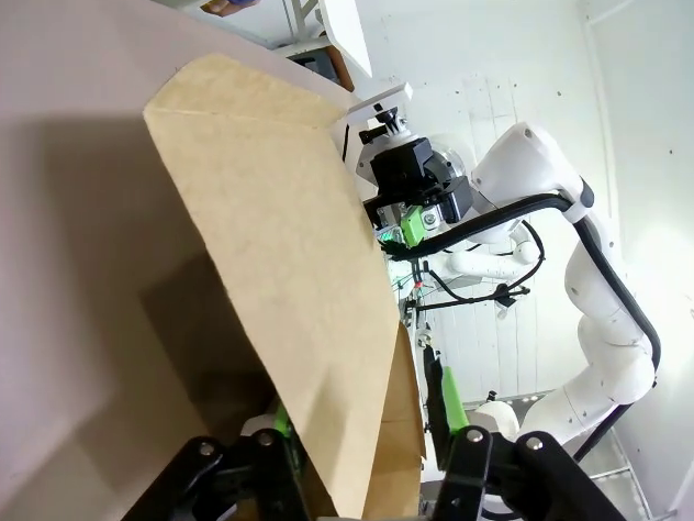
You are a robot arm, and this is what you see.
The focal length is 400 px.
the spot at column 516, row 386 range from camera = 363.1 centimeters.
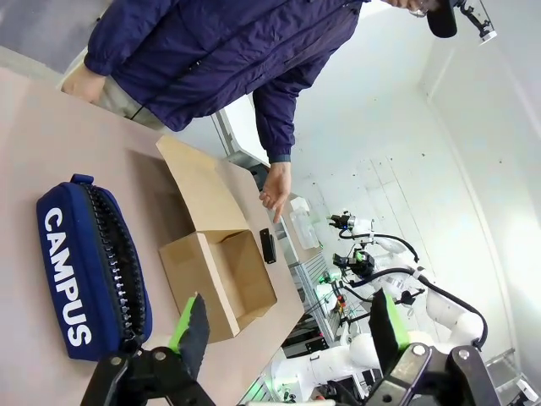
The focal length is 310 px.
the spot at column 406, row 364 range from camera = 8.6 centimeters.
